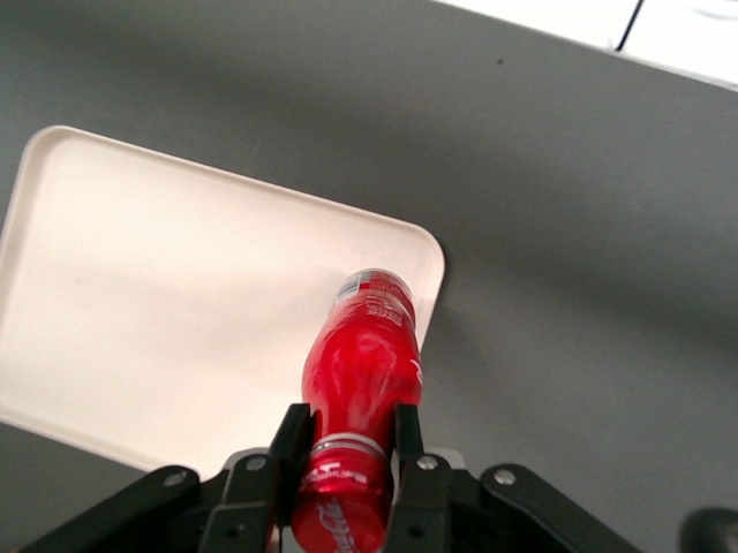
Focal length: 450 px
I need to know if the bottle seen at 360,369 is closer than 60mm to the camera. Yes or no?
no

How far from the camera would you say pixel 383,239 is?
383mm

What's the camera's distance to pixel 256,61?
391mm

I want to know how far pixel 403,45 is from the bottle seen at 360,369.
328mm

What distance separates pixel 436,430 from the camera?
381mm

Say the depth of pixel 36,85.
404mm

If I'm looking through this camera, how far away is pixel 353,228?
385mm

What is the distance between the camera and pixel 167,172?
395mm

